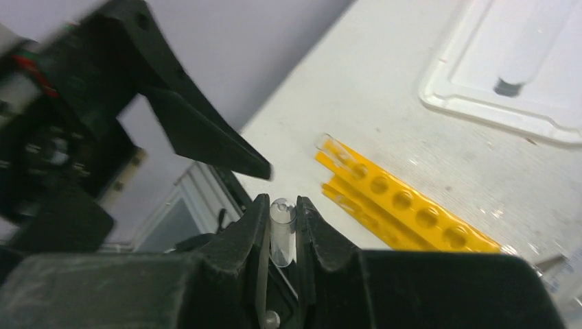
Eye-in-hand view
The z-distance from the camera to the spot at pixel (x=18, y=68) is 12.0 centimeters.
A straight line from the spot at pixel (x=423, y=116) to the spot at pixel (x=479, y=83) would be 8.4 centimeters long.
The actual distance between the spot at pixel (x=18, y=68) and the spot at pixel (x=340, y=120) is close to 44.4 centimeters.
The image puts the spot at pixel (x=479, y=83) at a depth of 41.2 centimeters.
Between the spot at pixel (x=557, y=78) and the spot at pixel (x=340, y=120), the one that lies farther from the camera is the spot at pixel (x=340, y=120).
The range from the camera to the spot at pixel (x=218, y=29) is 52.2 centimeters.
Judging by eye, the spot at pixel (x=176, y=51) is 50.2 centimeters from the camera.
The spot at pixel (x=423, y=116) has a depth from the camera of 44.3 centimeters.
